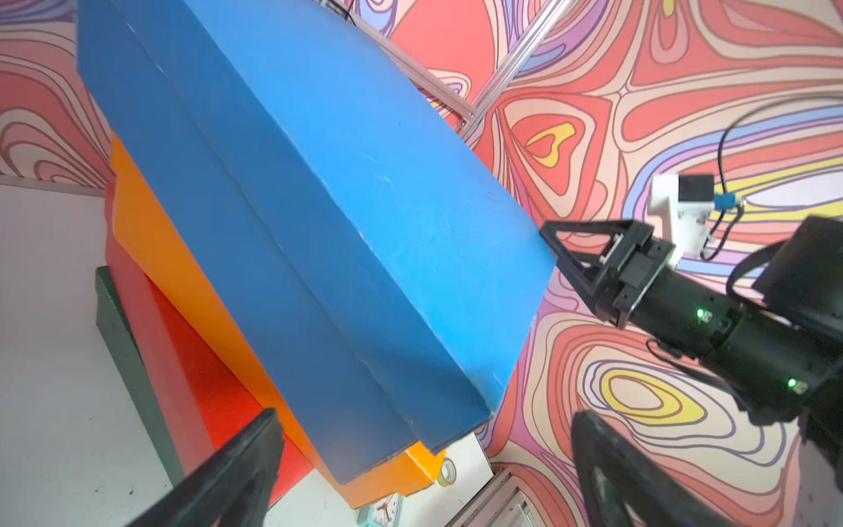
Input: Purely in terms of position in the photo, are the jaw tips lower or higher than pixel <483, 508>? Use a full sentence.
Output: The jaw tips are higher in the photo.
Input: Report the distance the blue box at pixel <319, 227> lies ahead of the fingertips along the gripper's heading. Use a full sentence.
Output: The blue box at pixel <319, 227> lies ahead of the gripper tips, along the gripper axis, by 4.5 cm.
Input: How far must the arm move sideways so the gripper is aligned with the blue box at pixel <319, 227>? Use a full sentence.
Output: The left/right displacement of the blue box at pixel <319, 227> relative to the tool tip is 4.0 cm left.
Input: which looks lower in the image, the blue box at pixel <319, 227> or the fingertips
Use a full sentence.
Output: The fingertips are lower in the image.
